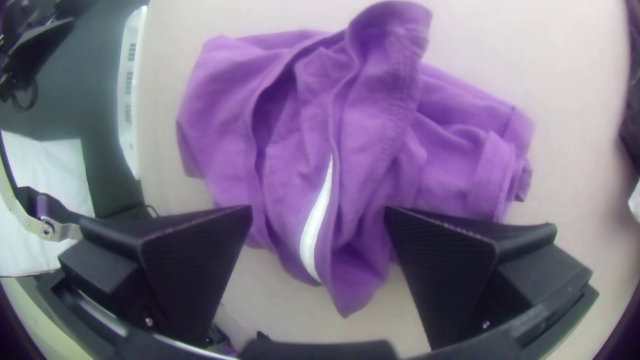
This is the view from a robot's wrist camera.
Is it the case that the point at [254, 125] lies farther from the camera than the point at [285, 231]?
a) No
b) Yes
b
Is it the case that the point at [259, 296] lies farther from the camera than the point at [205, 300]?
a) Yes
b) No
a
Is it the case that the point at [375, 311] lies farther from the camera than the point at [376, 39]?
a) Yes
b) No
a
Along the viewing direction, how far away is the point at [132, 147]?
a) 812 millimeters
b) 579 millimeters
b
